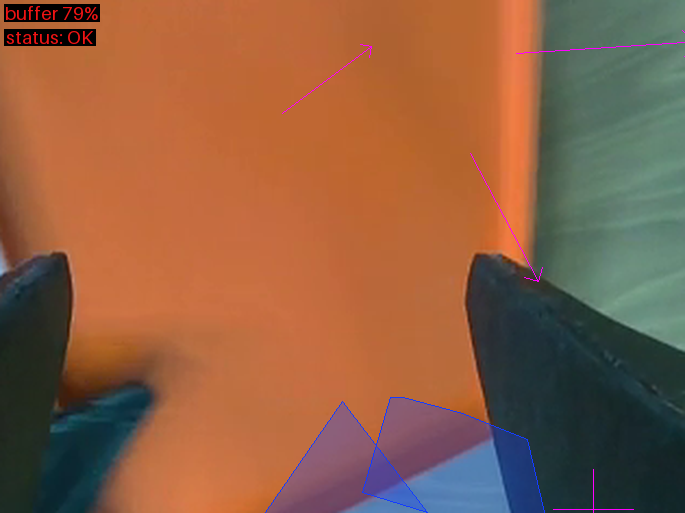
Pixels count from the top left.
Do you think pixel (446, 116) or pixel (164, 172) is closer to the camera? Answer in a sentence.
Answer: The closer one is pixel (164, 172).
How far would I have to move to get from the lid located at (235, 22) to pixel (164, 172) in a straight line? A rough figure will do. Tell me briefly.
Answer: ~54 mm
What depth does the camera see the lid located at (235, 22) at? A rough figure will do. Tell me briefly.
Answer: Somewhere near 269 mm.
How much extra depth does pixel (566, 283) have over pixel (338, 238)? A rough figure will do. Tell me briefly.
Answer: By about 128 mm.
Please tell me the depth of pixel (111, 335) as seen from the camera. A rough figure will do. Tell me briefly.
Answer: Close to 291 mm.
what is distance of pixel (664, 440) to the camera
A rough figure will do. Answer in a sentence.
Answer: It's roughly 70 mm from the lens.
